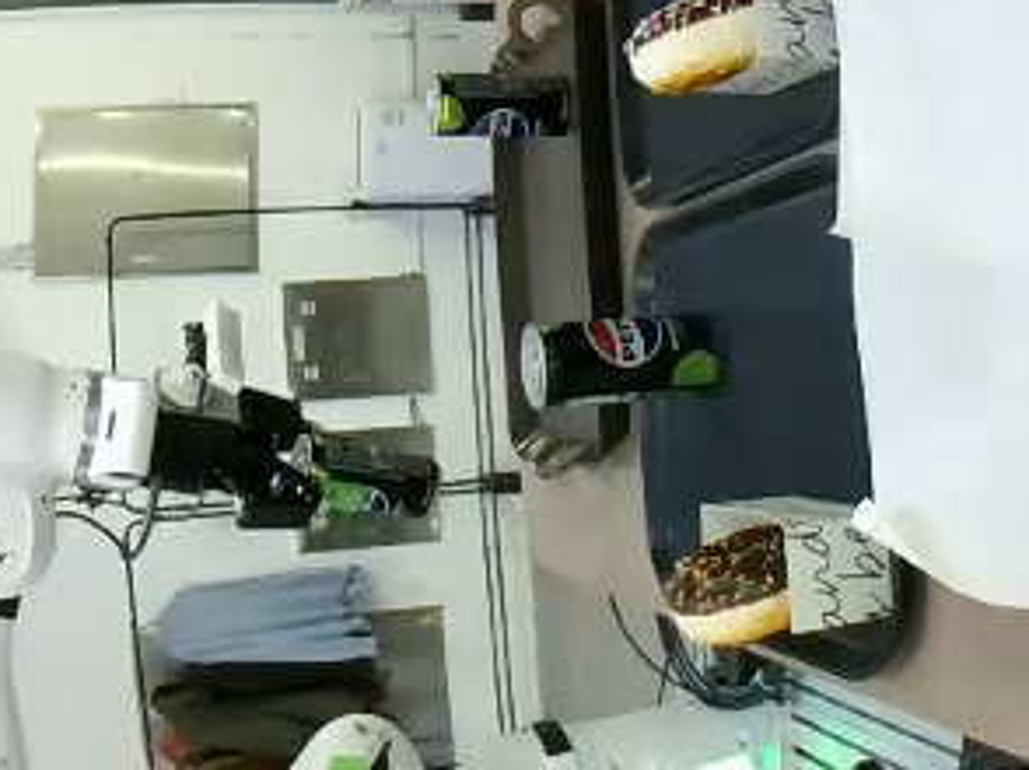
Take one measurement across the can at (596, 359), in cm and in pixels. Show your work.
True span ≈ 10.9 cm
Endpoints: (523, 366), (712, 350)
Apparent span = √((712 − 523)² + (366 − 350)²) = 190 px
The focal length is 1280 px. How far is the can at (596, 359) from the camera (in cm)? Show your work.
Distance = focal length × true span ÷ apparent span = 1280 × 10.9 ÷ 190 = 73.4 cm
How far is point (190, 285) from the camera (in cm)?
313.2
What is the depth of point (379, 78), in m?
3.246
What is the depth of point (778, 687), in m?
0.985
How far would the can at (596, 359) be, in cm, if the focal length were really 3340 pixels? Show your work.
Distance = focal length × true span ÷ apparent span = 3340 × 10.9 ÷ 190 = 191.6 cm
